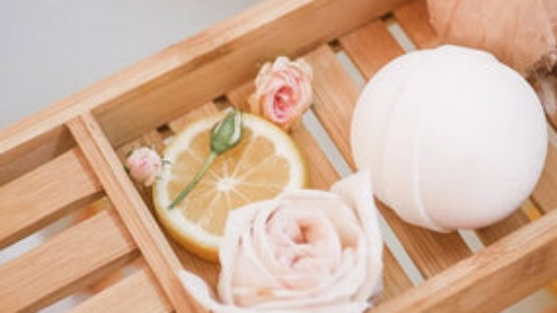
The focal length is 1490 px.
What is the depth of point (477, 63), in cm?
55.0
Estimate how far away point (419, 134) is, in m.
0.537
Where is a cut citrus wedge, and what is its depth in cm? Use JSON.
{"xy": [223, 178], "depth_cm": 57.5}
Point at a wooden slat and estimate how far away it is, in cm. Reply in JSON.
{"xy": [157, 253], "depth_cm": 55.1}
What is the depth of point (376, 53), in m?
0.618
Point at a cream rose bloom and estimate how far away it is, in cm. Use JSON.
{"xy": [296, 267], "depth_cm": 51.6}
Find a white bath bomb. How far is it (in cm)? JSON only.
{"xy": [450, 137], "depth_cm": 53.6}
